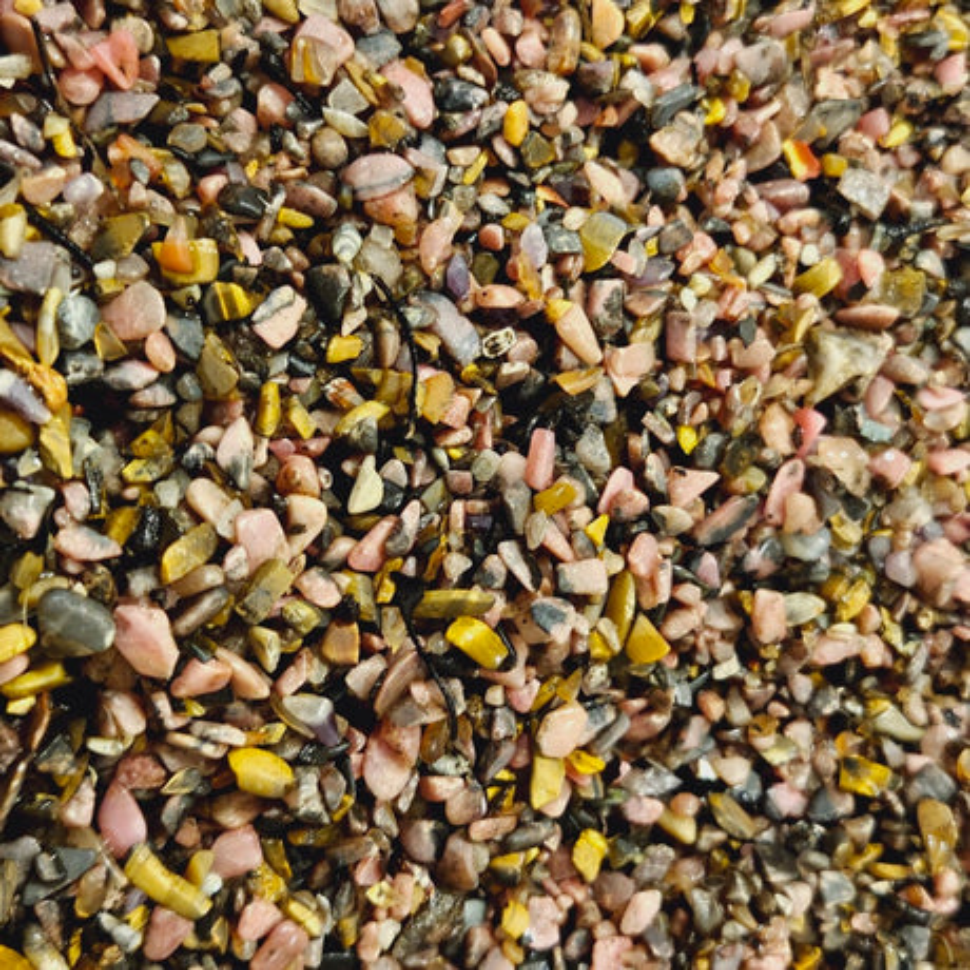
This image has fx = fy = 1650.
Operator: Camera-to-angular stone fragment near (844, 359) range (centimeters)? Number only.
Robot: 21.0
Operator: depth of the yellow stone chip near (260, 772)
Give it in centimeters. Number only.
Robot: 17.9
Operator: Measure the straight-line distance from the pink pebble near (391, 760) to the angular stone fragment near (844, 359). Give it in centimeters. Number only.
Robot: 7.7
Operator: What's the depth to the pink pebble near (391, 760) (centimeters)? Number only.
Robot: 18.6
Operator: What's the depth of point (680, 169) in this frame (centimeters)? Number only.
Robot: 20.9
Operator: camera to point (355, 819) distance pls
Give it in centimeters. Number only.
Robot: 18.6
